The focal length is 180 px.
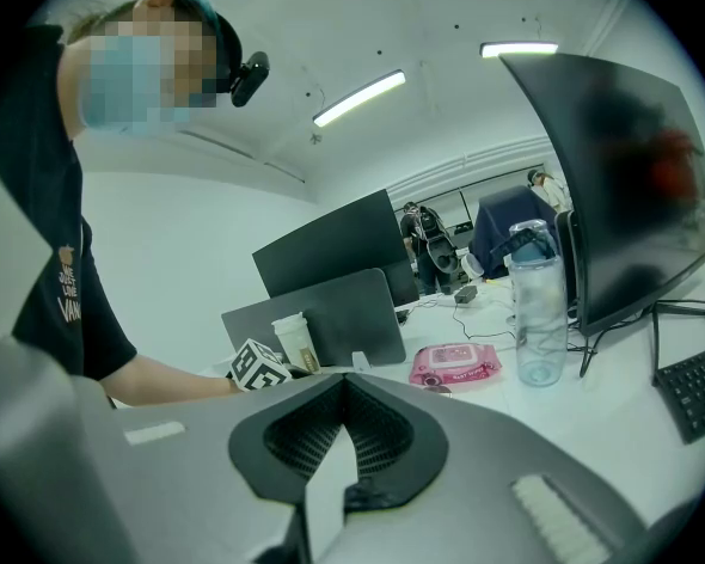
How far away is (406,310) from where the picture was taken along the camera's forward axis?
2.581 feet

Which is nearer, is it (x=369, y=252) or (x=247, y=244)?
(x=369, y=252)

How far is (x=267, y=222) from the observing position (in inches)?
92.80

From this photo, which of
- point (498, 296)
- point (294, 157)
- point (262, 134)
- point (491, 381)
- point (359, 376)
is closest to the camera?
point (359, 376)

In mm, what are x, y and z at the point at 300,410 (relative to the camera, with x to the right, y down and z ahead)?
(-23, 57, 68)

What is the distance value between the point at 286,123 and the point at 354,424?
335.9 centimetres

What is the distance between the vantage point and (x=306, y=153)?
2.928 m

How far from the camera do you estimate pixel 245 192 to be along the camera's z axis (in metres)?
2.147

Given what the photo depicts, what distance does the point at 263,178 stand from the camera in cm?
253.8

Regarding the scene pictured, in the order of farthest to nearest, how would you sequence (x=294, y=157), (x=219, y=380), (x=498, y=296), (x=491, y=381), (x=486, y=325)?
1. (x=294, y=157)
2. (x=498, y=296)
3. (x=486, y=325)
4. (x=491, y=381)
5. (x=219, y=380)

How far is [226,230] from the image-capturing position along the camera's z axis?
178.1 centimetres

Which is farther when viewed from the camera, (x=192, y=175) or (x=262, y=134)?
(x=262, y=134)

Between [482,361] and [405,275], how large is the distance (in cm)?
31.9

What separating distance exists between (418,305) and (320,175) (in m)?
3.535

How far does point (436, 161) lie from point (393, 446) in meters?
3.311

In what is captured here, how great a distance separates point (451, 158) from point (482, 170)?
57.7cm

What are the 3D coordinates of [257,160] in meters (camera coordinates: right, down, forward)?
(-1.591, -2.069, 2.505)

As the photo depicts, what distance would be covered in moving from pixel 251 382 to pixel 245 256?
6.791ft

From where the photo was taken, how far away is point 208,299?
56.34 inches

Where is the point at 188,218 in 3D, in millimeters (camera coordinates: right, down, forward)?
(-1679, -667, 1399)

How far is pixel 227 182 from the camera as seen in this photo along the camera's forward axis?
1.923 meters

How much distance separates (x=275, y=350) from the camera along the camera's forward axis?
60.2cm
